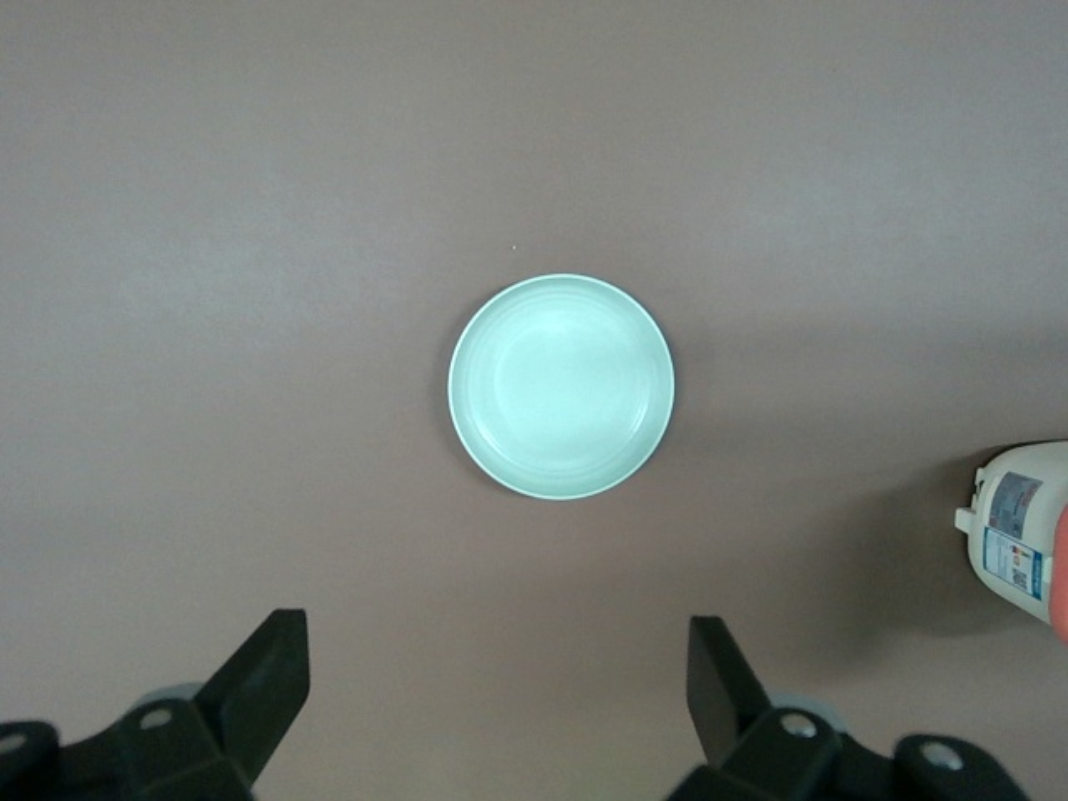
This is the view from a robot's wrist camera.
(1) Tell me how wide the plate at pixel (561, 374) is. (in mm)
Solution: about 186 millimeters
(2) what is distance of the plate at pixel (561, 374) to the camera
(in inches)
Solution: about 22 inches
